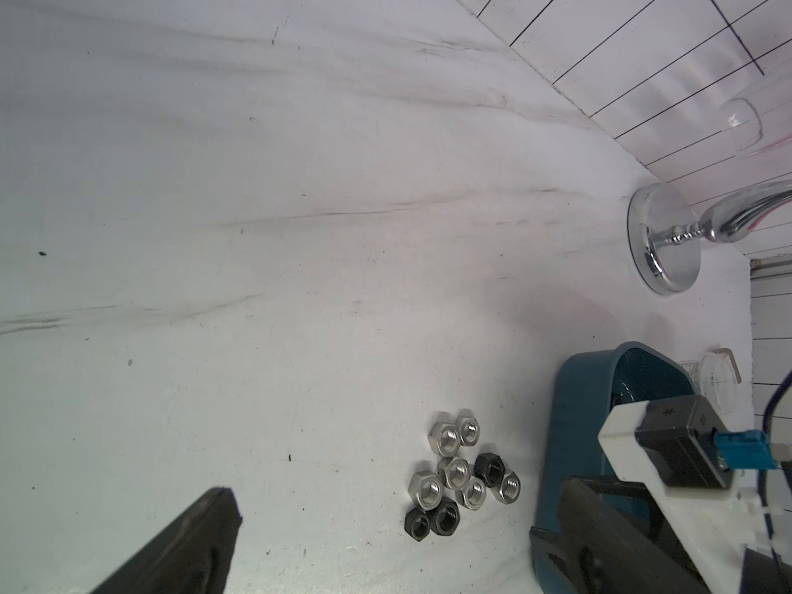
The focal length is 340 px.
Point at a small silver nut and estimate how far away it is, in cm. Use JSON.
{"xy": [426, 490], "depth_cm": 27.5}
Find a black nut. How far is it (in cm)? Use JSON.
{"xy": [490, 467], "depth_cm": 30.6}
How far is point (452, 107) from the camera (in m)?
0.337
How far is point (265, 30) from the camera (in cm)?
25.8
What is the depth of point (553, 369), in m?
0.362
